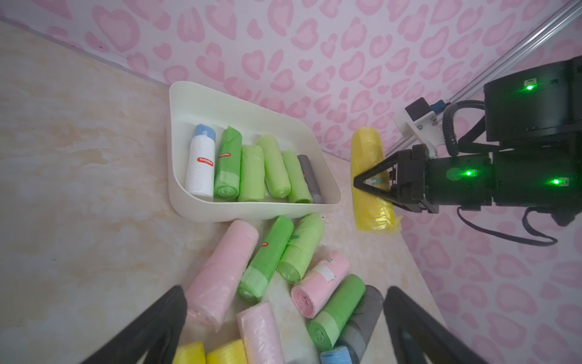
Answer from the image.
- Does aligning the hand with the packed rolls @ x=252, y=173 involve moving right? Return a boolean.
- False
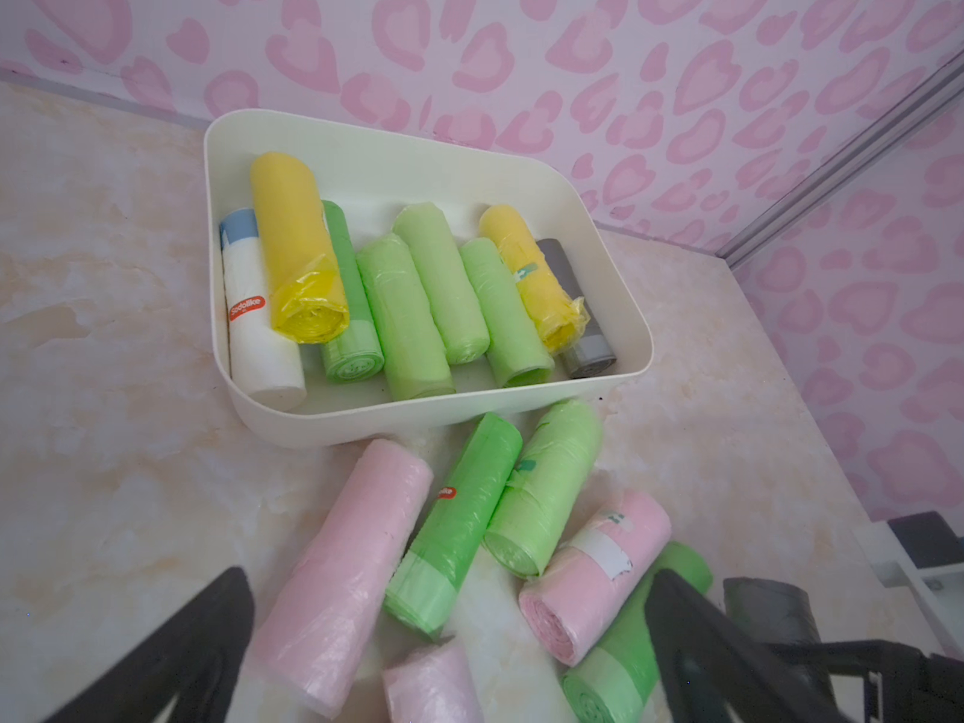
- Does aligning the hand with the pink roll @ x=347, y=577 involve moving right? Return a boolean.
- False
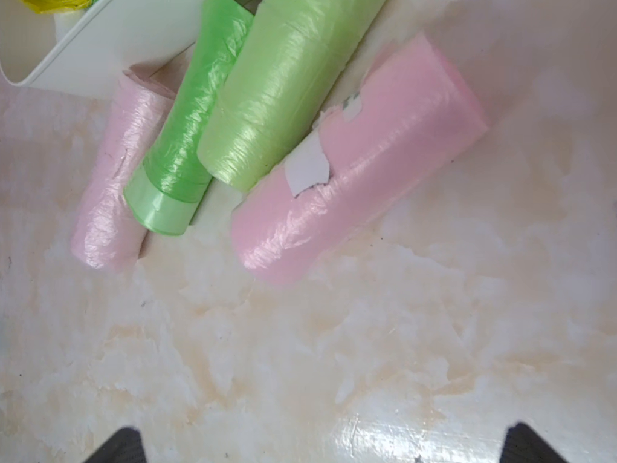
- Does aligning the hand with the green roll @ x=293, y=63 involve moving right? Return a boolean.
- False
